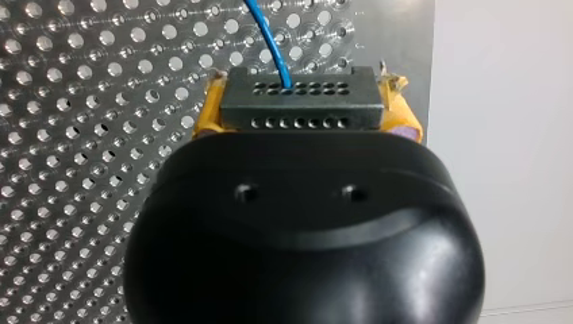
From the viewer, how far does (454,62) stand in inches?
17.46

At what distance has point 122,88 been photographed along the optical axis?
0.916 feet

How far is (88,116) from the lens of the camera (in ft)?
0.94

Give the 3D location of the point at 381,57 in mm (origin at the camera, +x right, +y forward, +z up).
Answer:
(66, 279, 75)

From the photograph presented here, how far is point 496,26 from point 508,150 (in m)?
0.16

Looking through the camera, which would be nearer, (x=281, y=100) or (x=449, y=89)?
(x=281, y=100)

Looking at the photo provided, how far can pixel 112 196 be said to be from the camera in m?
0.31

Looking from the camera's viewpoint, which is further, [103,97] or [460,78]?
[460,78]

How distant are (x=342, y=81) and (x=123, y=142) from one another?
215 mm

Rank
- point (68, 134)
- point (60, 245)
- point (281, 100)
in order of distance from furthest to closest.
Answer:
1. point (60, 245)
2. point (68, 134)
3. point (281, 100)

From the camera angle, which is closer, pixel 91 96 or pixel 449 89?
pixel 91 96

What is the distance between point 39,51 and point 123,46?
55 millimetres

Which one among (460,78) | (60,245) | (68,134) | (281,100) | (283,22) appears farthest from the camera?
(460,78)

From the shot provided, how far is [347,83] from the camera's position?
0.13 metres

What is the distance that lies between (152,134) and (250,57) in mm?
91

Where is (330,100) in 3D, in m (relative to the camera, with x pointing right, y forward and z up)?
(0.013, 0.118, 0.019)

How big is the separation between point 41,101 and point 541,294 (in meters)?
1.18

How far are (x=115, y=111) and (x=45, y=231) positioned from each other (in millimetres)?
118

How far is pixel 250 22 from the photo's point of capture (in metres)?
0.27

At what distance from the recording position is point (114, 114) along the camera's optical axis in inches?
11.25

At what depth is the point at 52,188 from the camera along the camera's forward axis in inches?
12.02

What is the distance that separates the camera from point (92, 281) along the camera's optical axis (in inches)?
13.34

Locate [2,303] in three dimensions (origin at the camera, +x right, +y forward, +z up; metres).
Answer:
(-0.243, 0.344, -0.117)
